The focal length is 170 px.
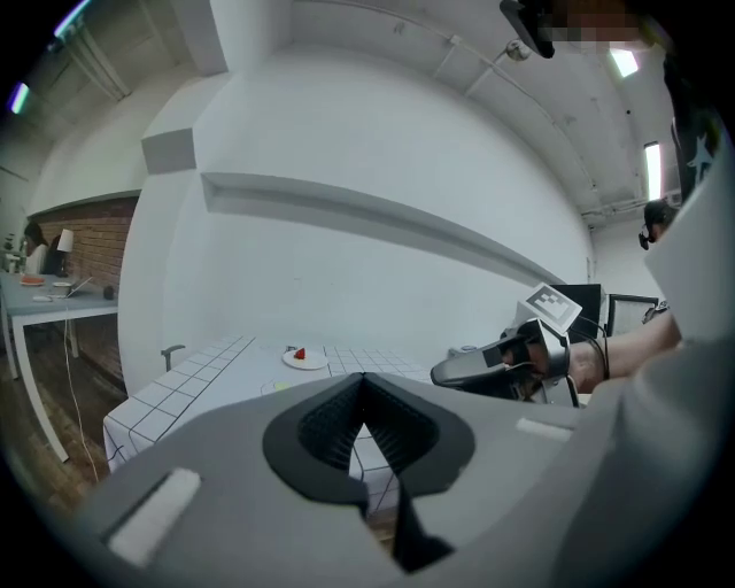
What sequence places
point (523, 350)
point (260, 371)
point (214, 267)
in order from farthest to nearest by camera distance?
point (214, 267) > point (260, 371) > point (523, 350)

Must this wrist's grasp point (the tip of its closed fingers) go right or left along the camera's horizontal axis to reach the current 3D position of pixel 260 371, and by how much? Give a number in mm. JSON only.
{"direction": "left", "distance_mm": 296}

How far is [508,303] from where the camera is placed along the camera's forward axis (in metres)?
1.233

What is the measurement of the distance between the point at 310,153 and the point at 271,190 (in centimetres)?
27.2

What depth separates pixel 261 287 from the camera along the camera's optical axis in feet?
2.517

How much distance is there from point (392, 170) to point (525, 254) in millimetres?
1228

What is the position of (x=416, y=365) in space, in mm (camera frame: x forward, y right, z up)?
(662, 203, -300)

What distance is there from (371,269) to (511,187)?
142.5 centimetres

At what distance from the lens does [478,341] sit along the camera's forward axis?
44.70 inches

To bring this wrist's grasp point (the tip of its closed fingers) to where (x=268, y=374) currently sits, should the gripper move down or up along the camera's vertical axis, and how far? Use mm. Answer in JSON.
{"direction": "down", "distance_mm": 165}

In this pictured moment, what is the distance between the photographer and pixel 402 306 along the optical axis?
962 millimetres

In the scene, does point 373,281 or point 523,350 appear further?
point 373,281

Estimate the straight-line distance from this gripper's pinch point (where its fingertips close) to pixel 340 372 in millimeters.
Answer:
454

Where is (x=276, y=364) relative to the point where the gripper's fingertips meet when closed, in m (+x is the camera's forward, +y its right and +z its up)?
(0.359, -0.282, -0.166)

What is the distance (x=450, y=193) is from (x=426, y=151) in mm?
303

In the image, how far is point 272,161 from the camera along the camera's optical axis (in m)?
0.625

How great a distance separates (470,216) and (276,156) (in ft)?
3.612

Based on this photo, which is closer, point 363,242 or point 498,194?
point 363,242

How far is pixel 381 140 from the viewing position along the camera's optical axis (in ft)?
2.501

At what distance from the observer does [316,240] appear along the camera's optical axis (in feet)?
2.740

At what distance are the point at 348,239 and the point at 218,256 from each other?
67.7 cm

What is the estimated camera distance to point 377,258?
92.0cm

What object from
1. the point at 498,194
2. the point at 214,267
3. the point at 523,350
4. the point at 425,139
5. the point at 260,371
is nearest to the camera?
the point at 523,350

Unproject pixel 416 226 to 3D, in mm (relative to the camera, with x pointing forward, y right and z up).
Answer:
(985, 300, 398)

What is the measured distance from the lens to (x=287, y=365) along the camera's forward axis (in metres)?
0.481

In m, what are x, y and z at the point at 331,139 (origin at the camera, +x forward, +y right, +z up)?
(0.693, -0.177, 0.771)

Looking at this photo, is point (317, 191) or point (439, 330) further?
point (439, 330)
